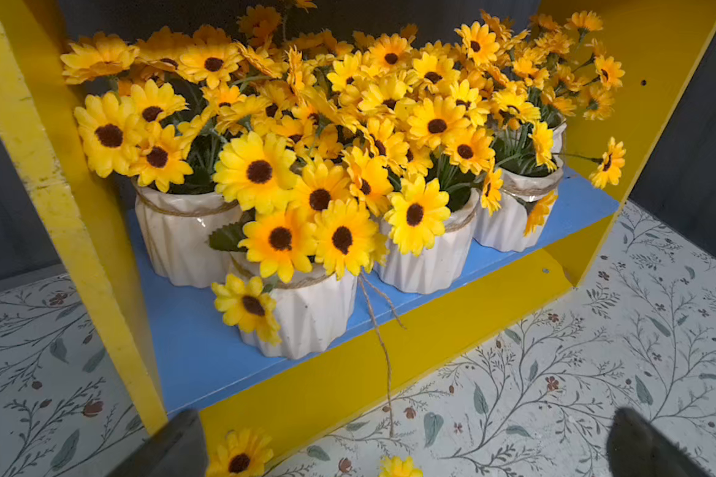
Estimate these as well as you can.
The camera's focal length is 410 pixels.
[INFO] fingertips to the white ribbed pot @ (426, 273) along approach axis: 20.5 centimeters
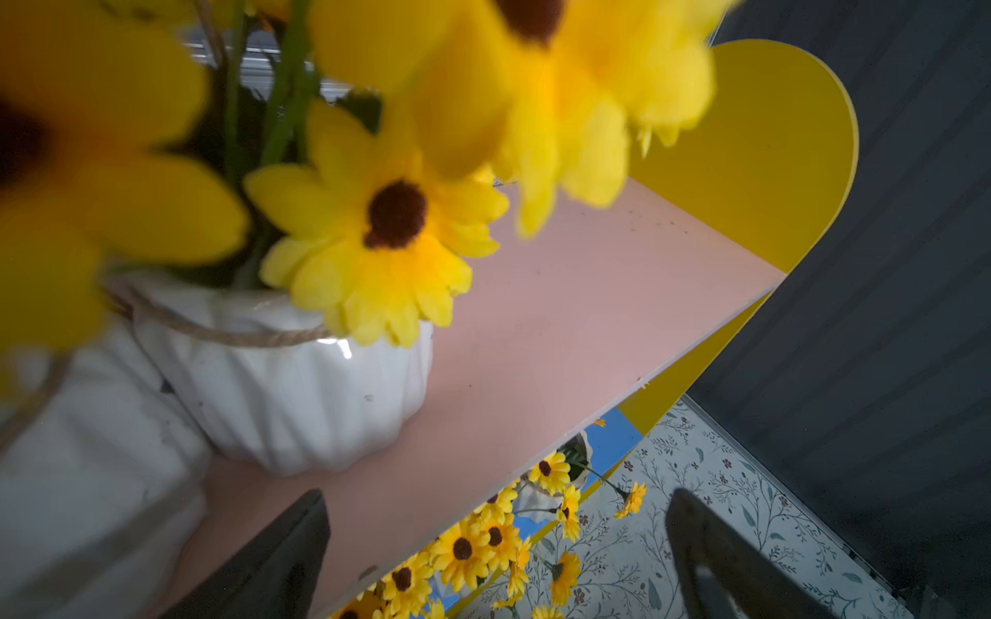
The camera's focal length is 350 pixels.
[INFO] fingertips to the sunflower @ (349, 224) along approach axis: 2.5 centimeters
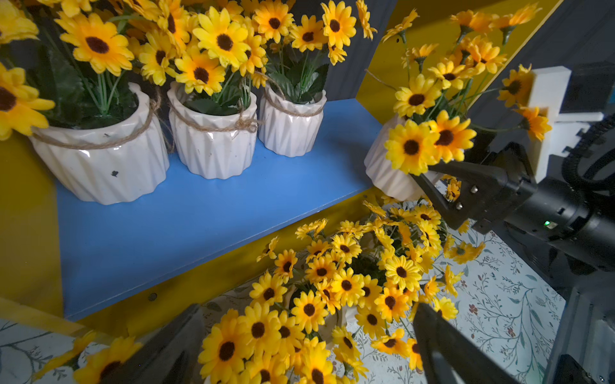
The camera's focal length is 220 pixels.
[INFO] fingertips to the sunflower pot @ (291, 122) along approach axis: 21.9 centimeters
